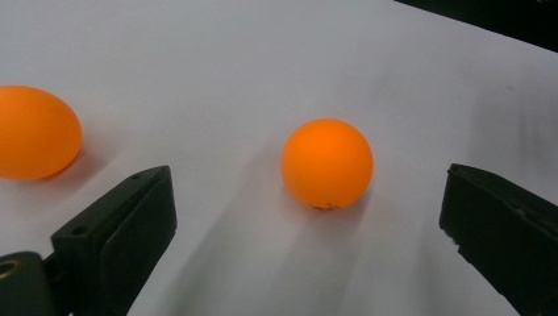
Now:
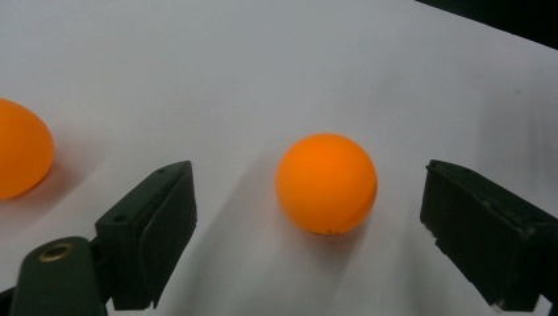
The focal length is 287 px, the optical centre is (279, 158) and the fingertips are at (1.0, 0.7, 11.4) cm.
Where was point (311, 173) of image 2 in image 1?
[312, 152]
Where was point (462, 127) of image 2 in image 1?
[456, 119]
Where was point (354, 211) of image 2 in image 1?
[353, 188]
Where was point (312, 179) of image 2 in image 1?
[314, 158]
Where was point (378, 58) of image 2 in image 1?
[376, 58]
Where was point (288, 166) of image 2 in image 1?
[292, 149]
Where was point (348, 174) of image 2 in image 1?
[346, 153]
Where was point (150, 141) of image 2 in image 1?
[165, 132]
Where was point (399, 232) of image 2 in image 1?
[404, 219]
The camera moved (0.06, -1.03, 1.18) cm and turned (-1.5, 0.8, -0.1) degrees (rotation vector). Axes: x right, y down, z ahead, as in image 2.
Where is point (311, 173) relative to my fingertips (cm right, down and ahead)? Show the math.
In image 1: (312, 152)
Lens distortion: small
Corrected for the turn = (312, 152) rotated by (1.5, -0.8, 0.1) degrees = (308, 145)
Parallax in y = 145 - 173 = -28 px
Pixels from centre = 145 - 158 = -13 px
Depth = (focal length · move down - pixels from centre · move ahead) / parallax = (287 · (-1.03) - (-13) · 1.18) / (-28) = (-295.61 - (-15.34)) / (-28) = -280.27 / (-28) = 10.0 cm
Right of the camera = (x - centre x) · depth / focal length = (311 - 279) · 10.0 / 287 = 1.1 cm
Down from the camera = (y - centre y) · depth / focal length = (173 - 158) · 10.0 / 287 = 0.5 cm
From the fingertips = (right, down, depth) - fingertips = (1.1, 0.5, 10.0) - (1.0, 0.7, 11.4) = (0.1, -0.2, -1.4) cm
Is that point where the fingertips would close? yes
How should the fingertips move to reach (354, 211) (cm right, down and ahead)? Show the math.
In image 1: (353, 188)
Lens distortion: small
Corrected for the turn = (353, 188) rotated by (1.5, -0.8, 0.1) degrees = (349, 180)
Parallax in y = 180 - 211 = -31 px
Pixels from centre = 180 - 158 = 22 px
Depth = (focal length · move down - pixels from centre · move ahead) / parallax = (287 · (-1.03) - 22 · 1.18) / (-31) = (-295.61 - 25.96) / (-31) = -321.57 / (-31) = 10.4 cm
Right of the camera = (x - centre x) · depth / focal length = (354 - 279) · 10.4 / 287 = 2.7 cm
Down from the camera = (y - centre y) · depth / focal length = (211 - 158) · 10.4 / 287 = 1.9 cm
From the fingertips = (right, down, depth) - fingertips = (2.7, 1.9, 10.4) - (1.0, 0.7, 11.4) = (1.7, 1.2, -1.0) cm
Is that point where the fingertips would close? yes
